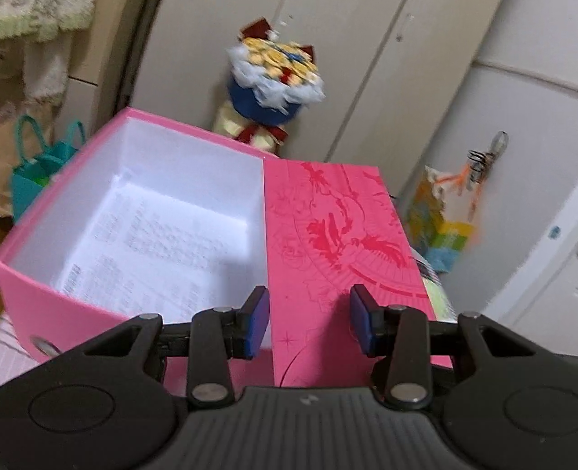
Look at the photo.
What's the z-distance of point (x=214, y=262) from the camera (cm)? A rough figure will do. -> Looks like 39 centimeters.
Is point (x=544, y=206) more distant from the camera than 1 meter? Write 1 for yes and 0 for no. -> 0
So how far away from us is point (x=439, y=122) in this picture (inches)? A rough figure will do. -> Around 45 inches.
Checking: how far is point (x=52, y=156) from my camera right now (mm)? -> That's 846 millimeters.
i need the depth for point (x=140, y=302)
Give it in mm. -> Roughly 300 millimeters from the viewpoint.
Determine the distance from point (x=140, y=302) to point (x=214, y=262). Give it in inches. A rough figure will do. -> Roughly 4 inches in a straight line.
